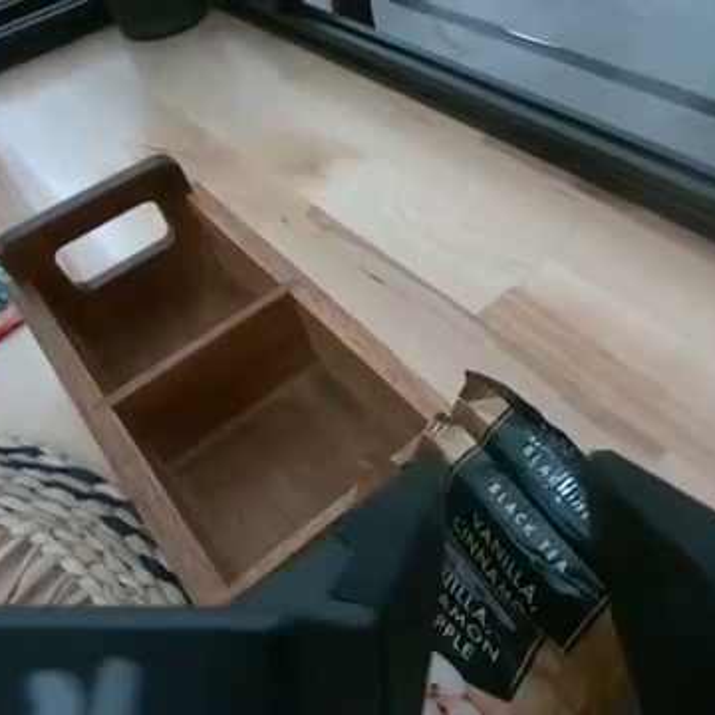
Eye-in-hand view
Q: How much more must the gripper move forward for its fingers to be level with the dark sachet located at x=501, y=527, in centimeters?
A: 1.0cm ahead.
